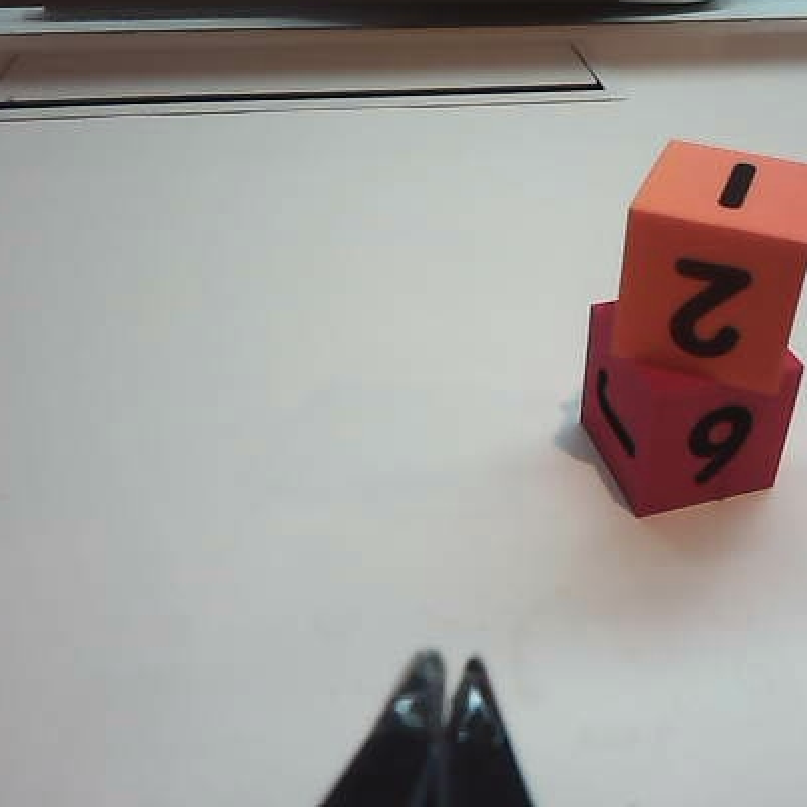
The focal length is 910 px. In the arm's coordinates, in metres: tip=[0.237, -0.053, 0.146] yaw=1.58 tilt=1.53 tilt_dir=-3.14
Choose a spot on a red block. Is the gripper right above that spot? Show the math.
Red block: pixel (693, 427)
Going straight down, the gripper lands: below the picture
Offset right in the picture ≈ 0.056 m
Offset up in the picture ≈ 0.159 m
Picture right, in the arm's axes = (cos(yaw), sin(yaw)) = (cos(1.58), sin(1.58)) = (-0.009, 1.000)
Picture up, in the arm's axes = (-sin(yaw), cos(yaw)) = (-1.000, -0.009)
Move = offset right × picture right + offset up × picture up = 0.056 × (-0.009, 1.000) + 0.159 × (-1.000, -0.009) = (-0.160, 0.055) m
New position = tip + move = (0.237, -0.053) + (-0.160, 0.055) = (0.077, 0.002) m
Distance to move = √((-0.160)² + 0.055²) = 0.169 m
Lined up (within 0.02 m)? 0.169 ≥ 0.02, so no
